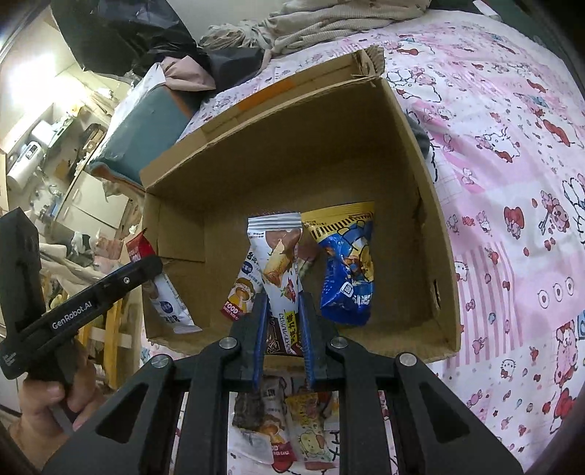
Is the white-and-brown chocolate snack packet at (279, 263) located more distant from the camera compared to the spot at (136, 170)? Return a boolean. False
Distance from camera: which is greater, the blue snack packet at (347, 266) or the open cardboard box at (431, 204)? blue snack packet
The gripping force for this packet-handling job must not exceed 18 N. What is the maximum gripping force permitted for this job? The maximum permitted gripping force is 18 N.
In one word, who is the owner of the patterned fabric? Unknown
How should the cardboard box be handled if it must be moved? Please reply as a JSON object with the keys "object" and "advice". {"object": "cardboard box", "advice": "Support it from beneath and keep it steady so that its contents do not fall out, and avoid crushing its sides."}
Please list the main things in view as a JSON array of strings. ["open cardboard box", "colourful packets", "patterned fabric", "black gripper", "hand"]
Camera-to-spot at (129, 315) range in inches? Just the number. 52.7
